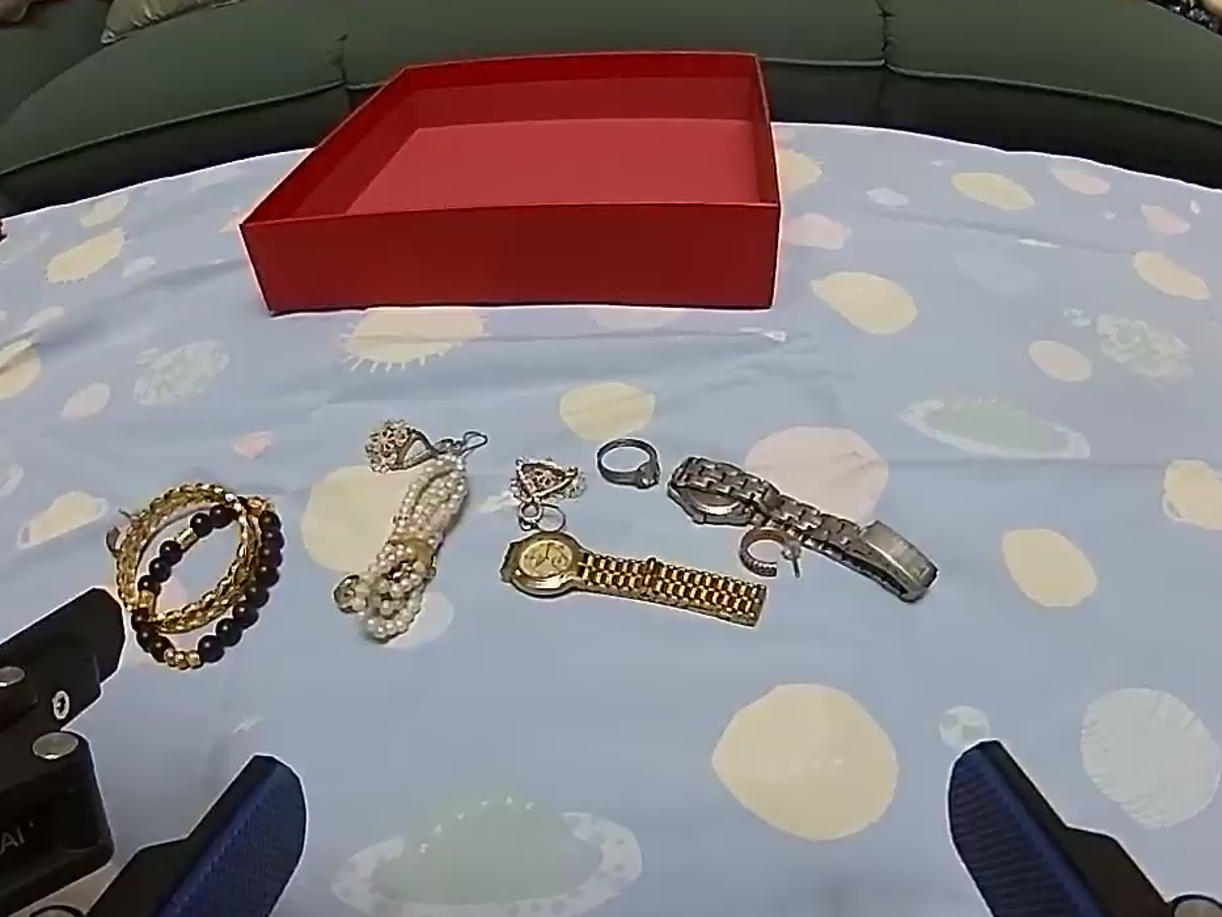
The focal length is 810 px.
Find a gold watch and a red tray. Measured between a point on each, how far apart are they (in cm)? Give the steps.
Gold watch: at (550, 565), depth ≈ 24.2 cm
Red tray: at (536, 174), depth ≈ 44.1 cm
Gap in the image plane ≈ 21.7 cm
Depth gap = 44.1 − 24.2 = 19.9 cm
Total distance = √(gap in the image plane² + depth gap²) = √(21.7² + 19.9²) = 29.4 cm
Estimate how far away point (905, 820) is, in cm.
18.3
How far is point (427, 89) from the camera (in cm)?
48.6
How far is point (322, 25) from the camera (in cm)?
92.5
